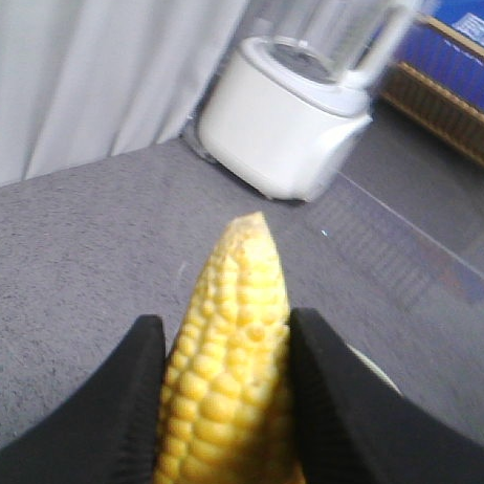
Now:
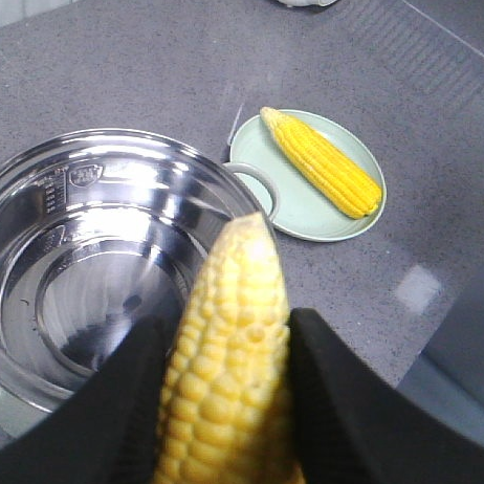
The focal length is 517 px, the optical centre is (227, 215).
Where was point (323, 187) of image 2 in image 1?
hidden
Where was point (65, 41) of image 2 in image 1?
[12, 229]
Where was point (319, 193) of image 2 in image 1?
hidden
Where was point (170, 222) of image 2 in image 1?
out of view
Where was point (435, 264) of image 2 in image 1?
out of view
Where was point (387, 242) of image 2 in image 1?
out of view
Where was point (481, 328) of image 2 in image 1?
out of view
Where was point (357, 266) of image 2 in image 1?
out of view
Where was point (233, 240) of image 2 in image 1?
moved
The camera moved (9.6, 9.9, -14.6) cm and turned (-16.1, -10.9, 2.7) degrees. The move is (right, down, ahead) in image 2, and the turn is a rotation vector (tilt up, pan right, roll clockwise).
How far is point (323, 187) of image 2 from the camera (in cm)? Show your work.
Match in image 1: hidden, so can't triangulate
Estimated depth ≈ 61.1 cm
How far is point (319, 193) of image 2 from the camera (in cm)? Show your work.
Match in image 1: hidden, so can't triangulate
Estimated depth ≈ 62.6 cm
